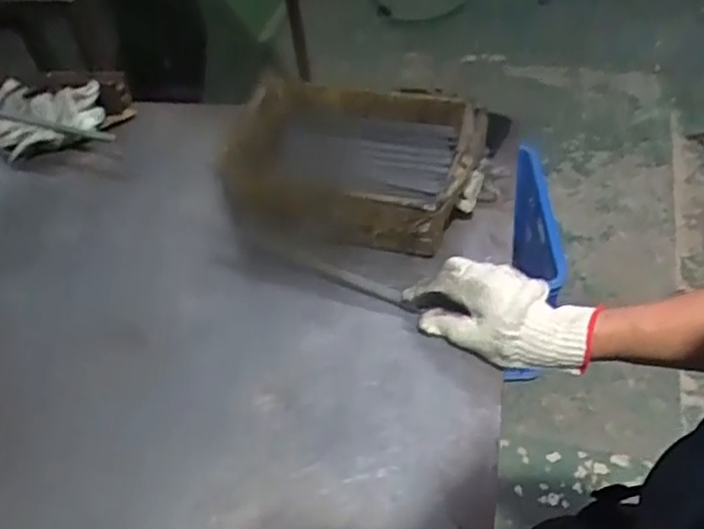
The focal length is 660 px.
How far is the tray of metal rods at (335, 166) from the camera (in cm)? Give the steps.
Opposite edges: (225, 143), (469, 178)
Physical span ~ 26.5 cm
Span in pixels = sqrt((469 - 225)**2 + (178 - 143)**2) = 246 px
Depth = focal length * physical span / span in pixels = 660 * 26.5 / 246 = 71.1 cm
